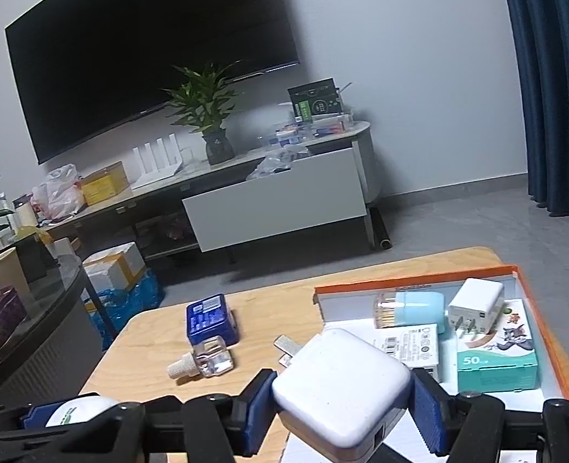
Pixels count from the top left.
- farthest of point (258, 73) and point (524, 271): point (258, 73)
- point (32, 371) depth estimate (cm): 61.2
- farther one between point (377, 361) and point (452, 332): point (452, 332)
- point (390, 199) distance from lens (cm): 174.5
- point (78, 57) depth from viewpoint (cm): 156.8
